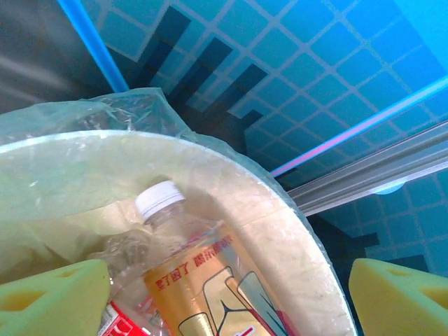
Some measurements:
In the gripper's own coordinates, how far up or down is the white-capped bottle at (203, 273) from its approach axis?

43 mm down

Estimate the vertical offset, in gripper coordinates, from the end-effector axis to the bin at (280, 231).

55 mm down

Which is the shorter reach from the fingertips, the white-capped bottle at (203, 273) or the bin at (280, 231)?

The white-capped bottle

